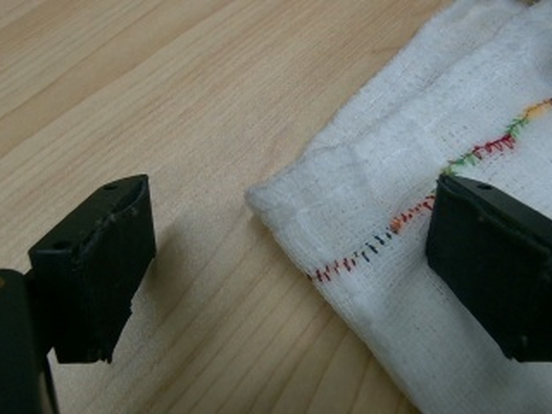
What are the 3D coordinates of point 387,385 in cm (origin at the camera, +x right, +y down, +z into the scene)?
(2.6, 4.2, 8.9)

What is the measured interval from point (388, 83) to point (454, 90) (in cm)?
1.8

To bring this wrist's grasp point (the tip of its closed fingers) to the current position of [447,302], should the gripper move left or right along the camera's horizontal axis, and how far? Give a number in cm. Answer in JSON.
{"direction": "right", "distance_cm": 3.3}

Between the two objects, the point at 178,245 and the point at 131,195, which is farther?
the point at 178,245

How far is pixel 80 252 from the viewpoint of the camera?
62mm

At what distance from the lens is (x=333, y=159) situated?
0.096m

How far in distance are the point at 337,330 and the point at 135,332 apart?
0.052 meters

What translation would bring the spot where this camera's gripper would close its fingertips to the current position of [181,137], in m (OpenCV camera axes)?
(-0.037, -0.028, 0.004)

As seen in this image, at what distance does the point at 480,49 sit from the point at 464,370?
9.2 centimetres

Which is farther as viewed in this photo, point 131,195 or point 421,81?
point 421,81

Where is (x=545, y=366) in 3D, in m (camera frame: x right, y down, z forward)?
(0.059, 0.035, 0.083)

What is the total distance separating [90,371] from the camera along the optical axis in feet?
0.296

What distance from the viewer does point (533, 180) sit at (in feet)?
0.328

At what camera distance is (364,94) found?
0.365ft

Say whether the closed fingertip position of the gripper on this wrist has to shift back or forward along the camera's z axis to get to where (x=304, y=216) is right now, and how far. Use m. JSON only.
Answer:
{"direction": "back", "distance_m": 0.024}

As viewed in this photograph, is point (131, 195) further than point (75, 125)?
No

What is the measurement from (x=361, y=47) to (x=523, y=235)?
0.092 metres

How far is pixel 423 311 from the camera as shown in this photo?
8.8 centimetres

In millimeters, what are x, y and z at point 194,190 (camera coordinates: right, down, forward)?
(-24, -5, 110)

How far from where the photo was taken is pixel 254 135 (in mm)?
118

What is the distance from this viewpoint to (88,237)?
6.5cm

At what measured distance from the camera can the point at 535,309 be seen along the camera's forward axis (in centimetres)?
6.5

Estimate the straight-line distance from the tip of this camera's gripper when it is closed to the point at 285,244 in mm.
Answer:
24

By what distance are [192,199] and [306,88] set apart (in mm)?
54
